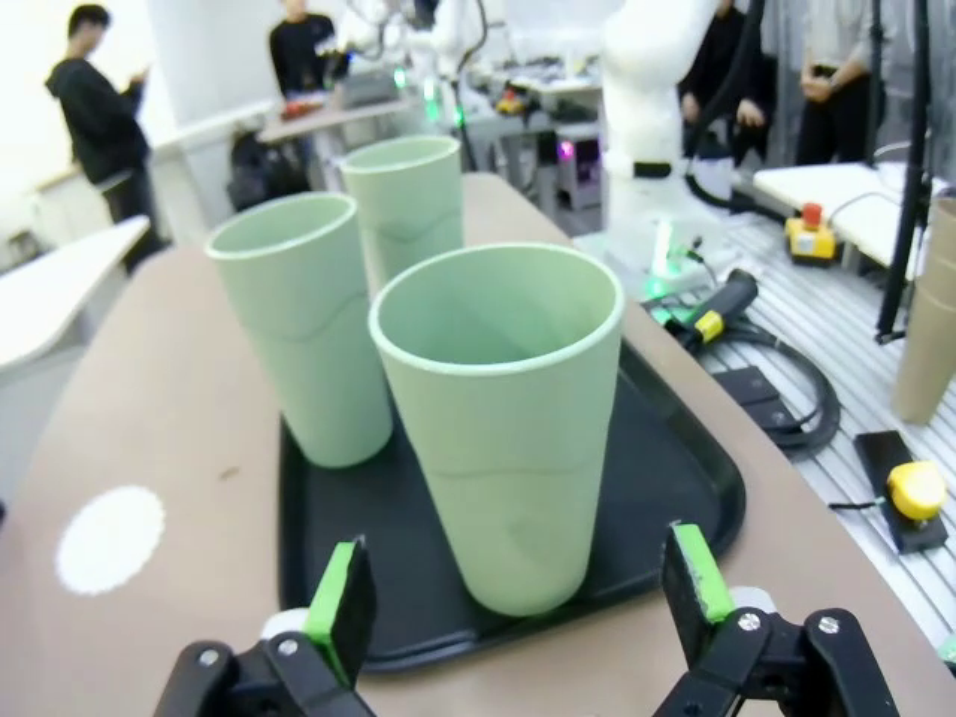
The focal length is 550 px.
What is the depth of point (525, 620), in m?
0.245
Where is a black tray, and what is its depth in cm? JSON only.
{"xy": [668, 474], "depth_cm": 31.0}
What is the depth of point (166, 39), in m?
2.816
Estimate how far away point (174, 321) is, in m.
0.569
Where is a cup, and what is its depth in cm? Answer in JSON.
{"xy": [496, 336], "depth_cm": 23.3}
